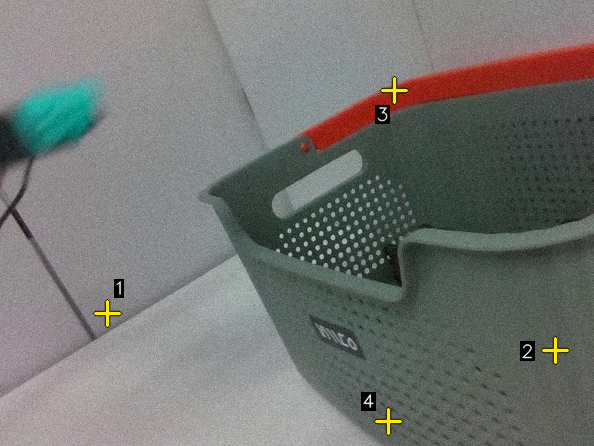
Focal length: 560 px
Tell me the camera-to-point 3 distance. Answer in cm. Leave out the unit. 56.0
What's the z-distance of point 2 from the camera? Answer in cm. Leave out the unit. 21.8
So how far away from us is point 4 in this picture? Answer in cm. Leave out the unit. 36.5
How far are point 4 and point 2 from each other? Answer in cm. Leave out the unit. 17.2
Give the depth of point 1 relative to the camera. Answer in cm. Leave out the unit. 84.2
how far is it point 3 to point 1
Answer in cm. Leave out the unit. 54.4
